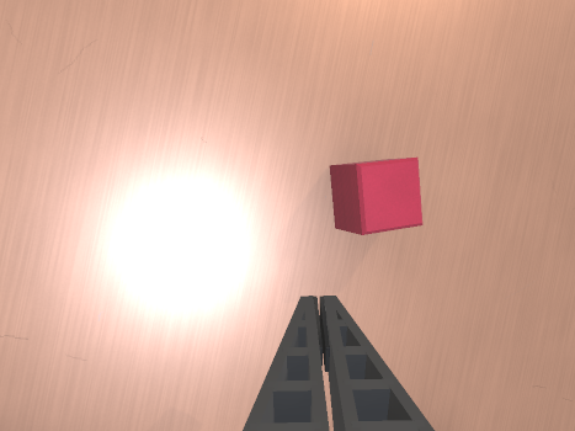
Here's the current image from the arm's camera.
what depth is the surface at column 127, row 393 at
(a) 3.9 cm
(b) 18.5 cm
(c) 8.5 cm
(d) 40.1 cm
(b)
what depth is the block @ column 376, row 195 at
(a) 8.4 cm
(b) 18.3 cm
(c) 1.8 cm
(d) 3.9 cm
(b)
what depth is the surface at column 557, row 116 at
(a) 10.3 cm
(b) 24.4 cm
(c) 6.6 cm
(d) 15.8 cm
(b)
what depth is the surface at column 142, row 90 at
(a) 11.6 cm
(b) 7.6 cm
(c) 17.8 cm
(c)
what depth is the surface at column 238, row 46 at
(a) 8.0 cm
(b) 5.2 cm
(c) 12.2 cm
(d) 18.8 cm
(d)
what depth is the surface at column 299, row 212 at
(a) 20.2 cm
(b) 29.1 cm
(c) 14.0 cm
(a)
